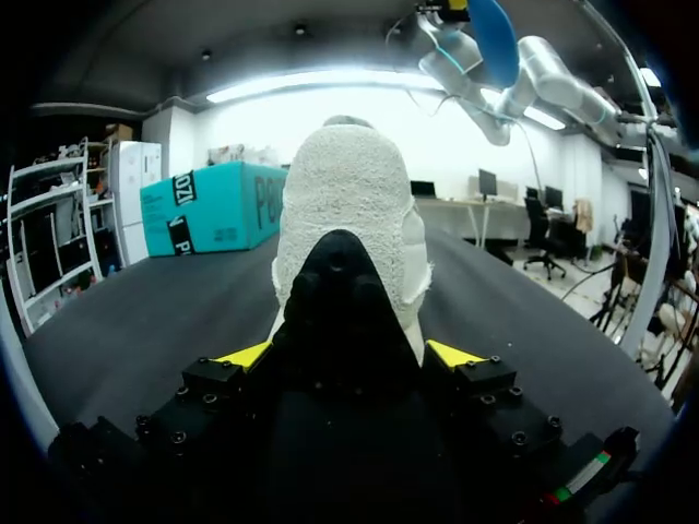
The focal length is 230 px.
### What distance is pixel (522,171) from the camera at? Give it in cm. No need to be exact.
287

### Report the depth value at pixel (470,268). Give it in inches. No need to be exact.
11

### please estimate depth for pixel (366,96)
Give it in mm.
2632

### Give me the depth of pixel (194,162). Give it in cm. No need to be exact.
289

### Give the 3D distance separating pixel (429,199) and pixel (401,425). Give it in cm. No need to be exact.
278

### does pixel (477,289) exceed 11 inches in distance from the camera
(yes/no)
no

